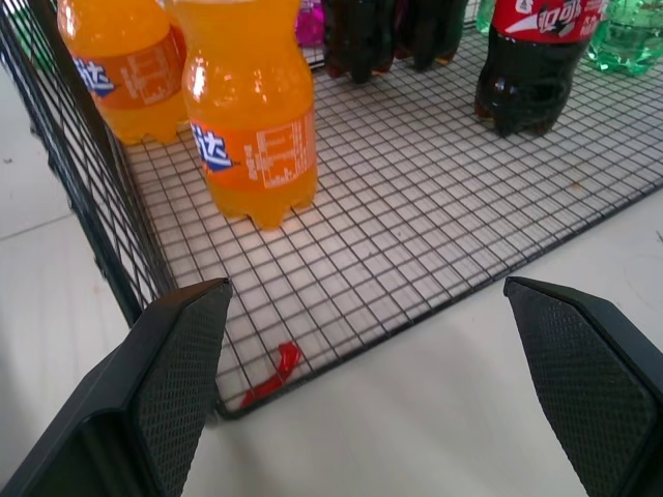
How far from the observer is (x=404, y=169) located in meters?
0.264

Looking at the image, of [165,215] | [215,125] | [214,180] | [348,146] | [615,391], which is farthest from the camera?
[348,146]

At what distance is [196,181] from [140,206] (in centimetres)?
3.7

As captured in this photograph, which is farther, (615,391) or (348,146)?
(348,146)

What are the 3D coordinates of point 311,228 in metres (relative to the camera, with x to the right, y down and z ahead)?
(-0.011, -0.013, 0.231)

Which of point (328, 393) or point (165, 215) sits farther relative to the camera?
point (165, 215)

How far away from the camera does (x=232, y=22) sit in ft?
0.507

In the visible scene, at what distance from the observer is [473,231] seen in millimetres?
225

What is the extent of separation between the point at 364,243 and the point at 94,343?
5.44 inches

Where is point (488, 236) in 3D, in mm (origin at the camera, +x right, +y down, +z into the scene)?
(85, -8, 222)

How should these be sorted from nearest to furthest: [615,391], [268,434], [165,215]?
[615,391]
[268,434]
[165,215]

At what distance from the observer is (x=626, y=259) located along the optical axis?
20.9 cm

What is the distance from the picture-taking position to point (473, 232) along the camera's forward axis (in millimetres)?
224

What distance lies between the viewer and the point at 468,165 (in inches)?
10.45

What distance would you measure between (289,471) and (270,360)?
0.148ft

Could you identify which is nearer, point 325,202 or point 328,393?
point 328,393

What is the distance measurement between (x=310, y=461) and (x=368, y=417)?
27 mm

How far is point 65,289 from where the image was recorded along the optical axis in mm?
205

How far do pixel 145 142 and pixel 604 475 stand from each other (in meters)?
0.305

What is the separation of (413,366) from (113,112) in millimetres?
238

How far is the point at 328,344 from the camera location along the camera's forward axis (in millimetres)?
180

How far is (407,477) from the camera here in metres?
0.143

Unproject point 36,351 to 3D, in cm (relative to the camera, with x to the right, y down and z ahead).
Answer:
(-13.2, 4.5, 18.2)
